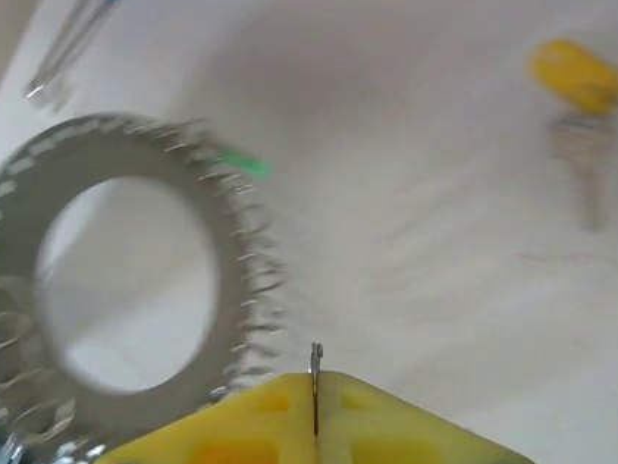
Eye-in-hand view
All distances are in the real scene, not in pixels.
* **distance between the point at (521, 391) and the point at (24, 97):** 57.1 cm
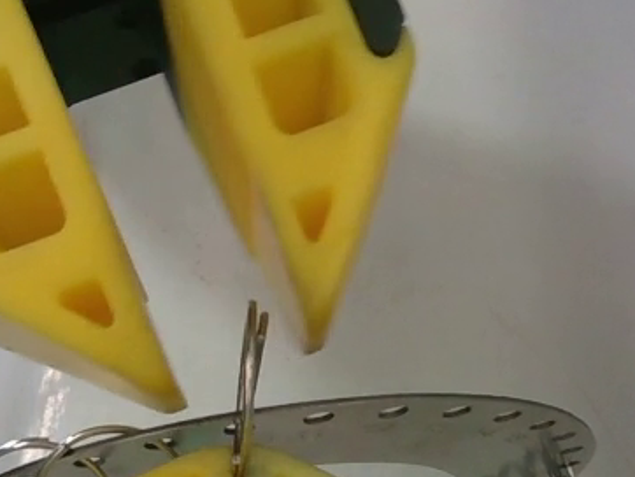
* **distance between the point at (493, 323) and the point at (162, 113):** 17.8 cm
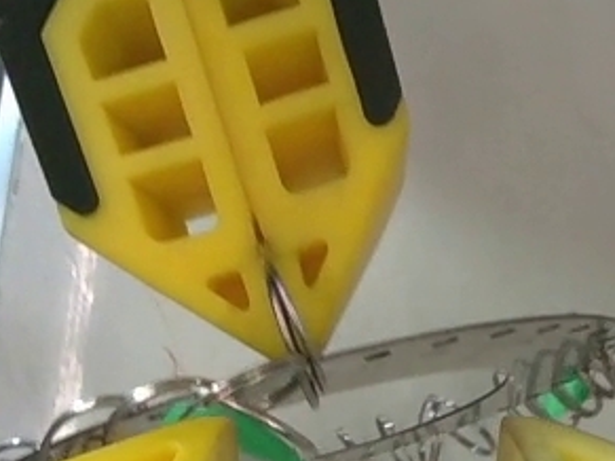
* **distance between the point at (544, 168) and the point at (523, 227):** 2.6 cm
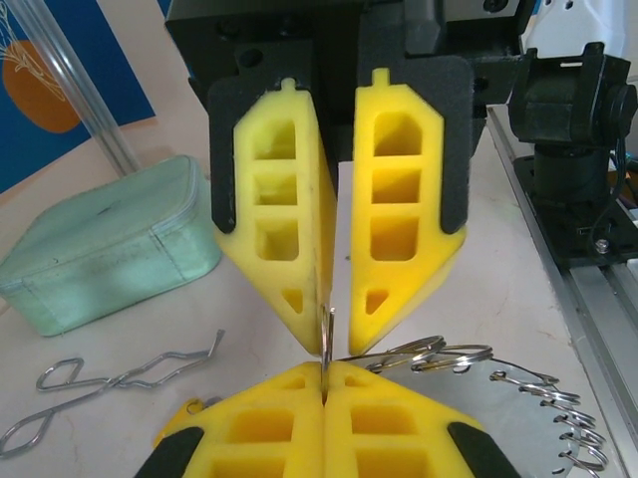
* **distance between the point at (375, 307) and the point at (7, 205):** 75.6 cm
